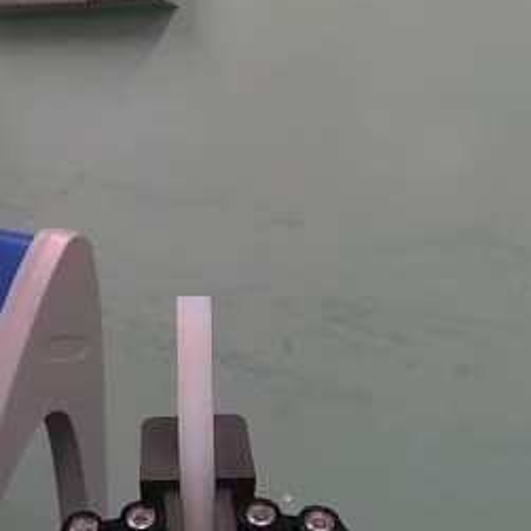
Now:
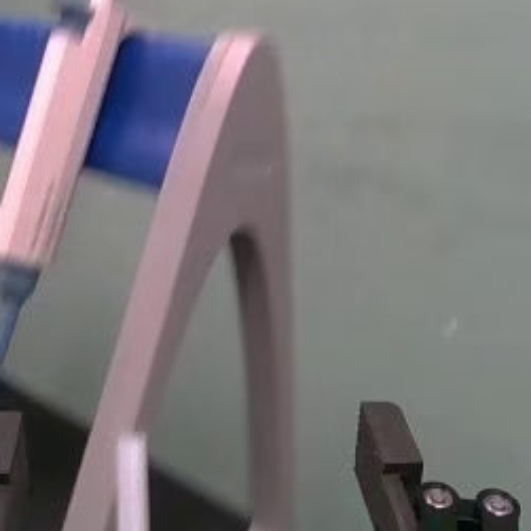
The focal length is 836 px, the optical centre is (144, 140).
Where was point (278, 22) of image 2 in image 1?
[127, 199]
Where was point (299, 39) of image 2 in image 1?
[146, 216]
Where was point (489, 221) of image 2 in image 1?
[318, 393]
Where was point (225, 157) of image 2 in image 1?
[39, 344]
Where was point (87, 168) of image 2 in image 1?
out of view
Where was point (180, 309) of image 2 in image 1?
out of view
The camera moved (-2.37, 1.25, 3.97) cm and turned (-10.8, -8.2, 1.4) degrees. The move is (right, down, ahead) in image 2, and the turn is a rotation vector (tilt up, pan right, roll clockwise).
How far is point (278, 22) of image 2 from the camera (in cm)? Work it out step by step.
Match in image 1: (127, 199)
Lens distortion: small
With the camera's turn undone = (127, 199) rotated by (10.8, 8.2, -1.4) degrees = (247, 39)
Disparity in x = 247 − 278 = -31 px
Pixels from centre = 247 − 144 = 103 px
Depth = (focal length × move right − pixels from centre × move ahead) / disparity = (836 × (-2.37) − 103 × 3.97) / (-31) = (-1981.32 − 408.91) / (-31) = -2390.23 / (-31) = 77.1 cm
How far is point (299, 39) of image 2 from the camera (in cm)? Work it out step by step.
Match in image 1: (146, 216)
Lens distortion: small
With the camera's turn undone = (146, 216) rotated by (10.8, 8.2, -1.4) degrees = (267, 56)
Disparity in x = 267 − 299 = -32 px
Pixels from centre = 267 − 144 = 123 px
Depth = (focal length × move right − pixels from centre × move ahead) / disparity = (836 × (-2.37) − 123 × 3.97) / (-32) = (-1981.32 − 488.31) / (-32) = -2469.63 / (-32) = 77.2 cm
